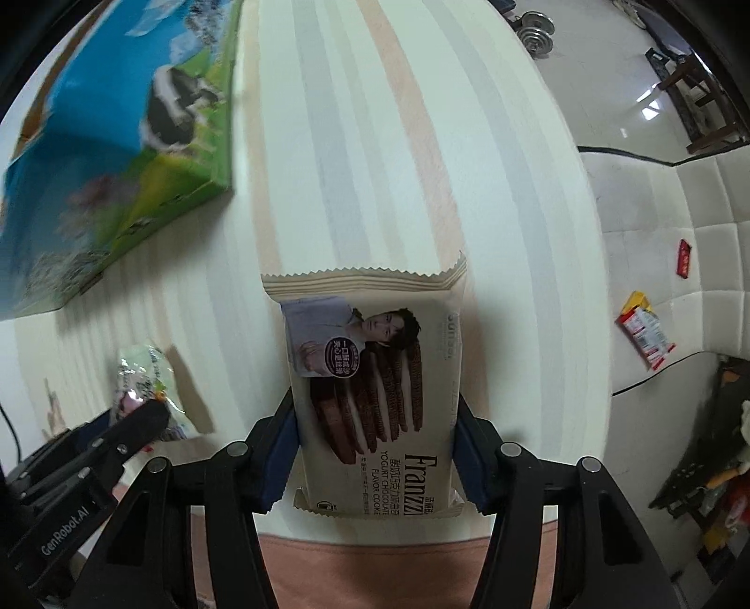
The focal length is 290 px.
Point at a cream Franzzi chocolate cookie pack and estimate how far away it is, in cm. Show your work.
Pixel: (373, 339)
Endpoints: (294, 401), (459, 385)
Apparent size = sqrt((459 - 294)^2 + (401 - 385)^2) = 166 px
True size ≈ 5.4 cm
Distance from the camera = focal length * true size / apparent size = 290 * 5.4 / 166 = 9.4 cm
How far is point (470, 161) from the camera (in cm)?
12.9
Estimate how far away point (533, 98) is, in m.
0.115
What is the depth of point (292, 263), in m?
0.150
